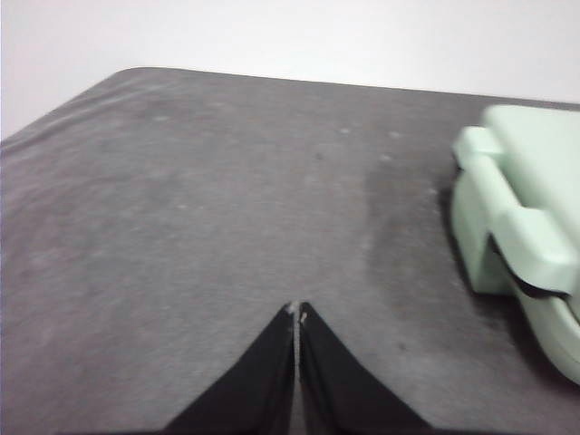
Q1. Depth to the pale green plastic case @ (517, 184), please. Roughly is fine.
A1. 11 in

